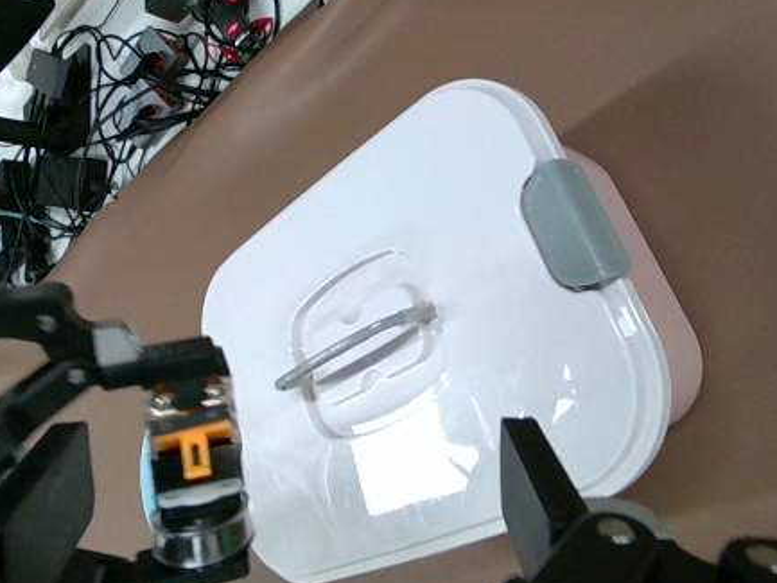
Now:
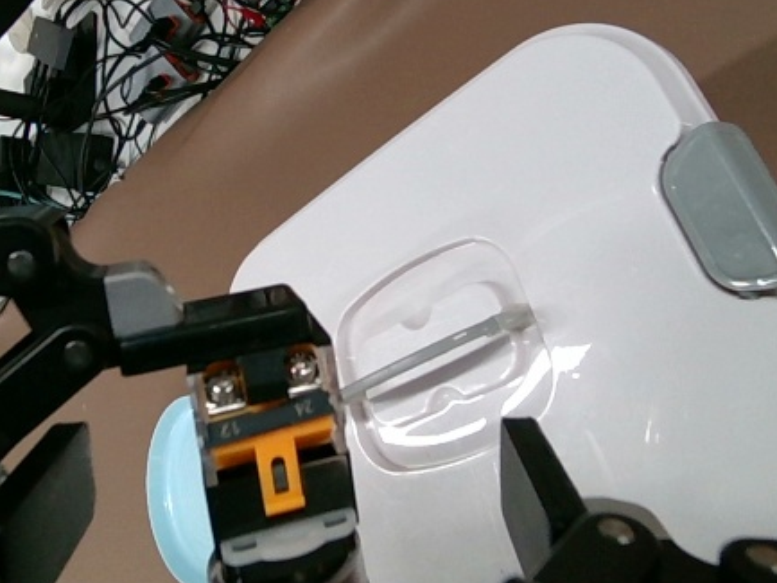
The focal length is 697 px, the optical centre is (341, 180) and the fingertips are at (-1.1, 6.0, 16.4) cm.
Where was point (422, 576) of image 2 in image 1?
[357, 519]
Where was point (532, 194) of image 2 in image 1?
[434, 214]
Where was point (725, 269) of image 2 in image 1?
[563, 271]
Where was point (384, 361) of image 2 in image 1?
[327, 350]
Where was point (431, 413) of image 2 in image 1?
[362, 391]
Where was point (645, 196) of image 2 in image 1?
[511, 216]
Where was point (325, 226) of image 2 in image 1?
[280, 242]
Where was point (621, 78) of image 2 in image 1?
[495, 123]
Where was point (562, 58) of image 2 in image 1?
[455, 106]
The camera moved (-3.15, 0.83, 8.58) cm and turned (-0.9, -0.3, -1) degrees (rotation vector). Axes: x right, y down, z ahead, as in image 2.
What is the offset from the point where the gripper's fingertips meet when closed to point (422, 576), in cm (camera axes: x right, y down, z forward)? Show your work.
Match in image 1: (357, 519)
Lens distortion: small
With the camera's turn undone = (357, 519) rotated by (0.9, 0.3, 1) degrees = (355, 506)
Shift in y = 506 - 576 = -70 px
Pixels from centre = 506 - 180 = 326 px
Depth = (focal length * move down - pixels from centre * move ahead) / shift = (697 * 0.83 - 326 * 8.58) / (-70) = (578.51 - 2797.08) / (-70) = -2218.57 / (-70) = 31.7 cm
Right of the camera ~ 3.7 cm
Down from the camera ~ 18.2 cm
Offset = (right, down, depth) - fingertips = (3.7, 18.2, 31.7) - (-1.1, 6.0, 16.4) = (4.8, 12.2, 15.3) cm
Would the fingertips close on that exact spot? no
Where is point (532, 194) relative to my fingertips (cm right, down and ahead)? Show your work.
Match in image 1: (434, 214)
Lens distortion: small
With the camera's turn undone = (434, 214) rotated by (0.9, 0.3, 1) degrees = (437, 205)
Shift in x = 437 - 532 = -95 px
Pixels from centre = 437 - 341 = 96 px
Depth = (focal length * move right - pixels from centre * move ahead) / shift = (697 * (-3.15) - 96 * 8.58) / (-95) = (-2195.55 - 823.68) / (-95) = -3019.23 / (-95) = 31.8 cm
Right of the camera = (x - centre x) * depth / focal length = (532 - 341) * 31.8 / 697 = 8.7 cm
Down from the camera = (y - centre y) * depth / focal length = (194 - 180) * 31.8 / 697 = 0.6 cm
Offset = (right, down, depth) - fingertips = (8.7, 0.6, 31.8) - (-1.1, 6.0, 16.4) = (9.8, -5.4, 15.4) cm
Would the fingertips close on that exact spot? no
